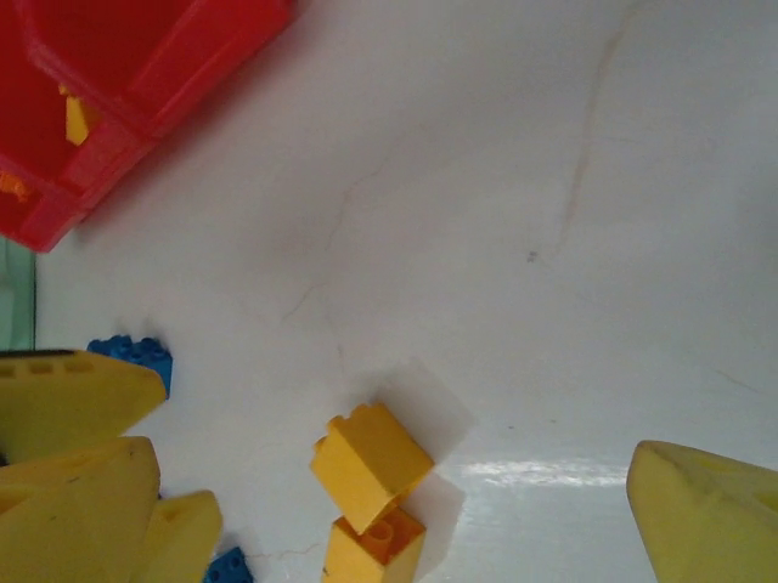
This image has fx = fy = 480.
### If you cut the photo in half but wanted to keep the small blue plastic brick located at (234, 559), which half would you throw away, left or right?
Right.

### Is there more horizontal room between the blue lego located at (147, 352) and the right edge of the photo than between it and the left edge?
Yes.

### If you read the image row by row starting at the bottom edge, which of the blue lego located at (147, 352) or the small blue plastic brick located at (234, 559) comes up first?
The small blue plastic brick.

